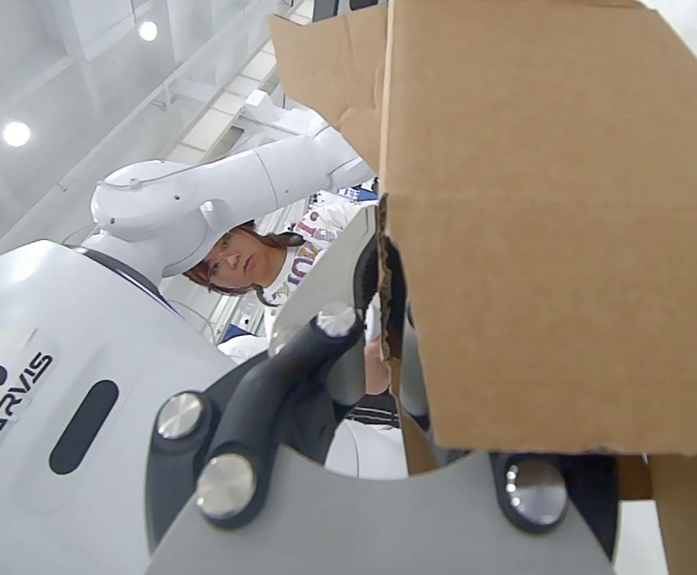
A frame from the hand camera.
Q1. How much distance separates the camera from pixel (x=364, y=278)?
A. 0.103 metres
B. 0.154 metres
A1. A. 0.103 metres

Q2. How much distance separates the camera from pixel (x=523, y=263)?
A. 0.138 metres
B. 0.295 metres
C. 0.064 metres
A2. C. 0.064 metres

Q3. How much distance separates the camera from pixel (x=109, y=8)?
A. 4.085 metres
B. 8.633 metres
A3. A. 4.085 metres

Q4. How much distance separates the camera from pixel (x=52, y=387)?
A. 0.239 metres
B. 0.341 metres
A4. B. 0.341 metres

Q5. How much distance separates the camera from pixel (x=316, y=283)?
A. 0.165 metres
B. 0.102 metres
A5. B. 0.102 metres

Q6. How much distance separates the camera from pixel (x=17, y=503)?
A. 1.101 metres
B. 0.323 metres
C. 0.596 metres
A6. B. 0.323 metres

Q7. Based on this photo, what's the distance between pixel (x=316, y=283) and pixel (x=109, y=8)?
A. 5.613 metres
B. 11.813 metres
C. 24.858 metres
D. 2.667 metres
A7. A. 5.613 metres

Q8. How far is pixel (x=227, y=447) from where the picture was taken?
A. 0.043 metres
B. 0.027 metres
C. 0.017 metres
D. 0.069 metres
A8. D. 0.069 metres

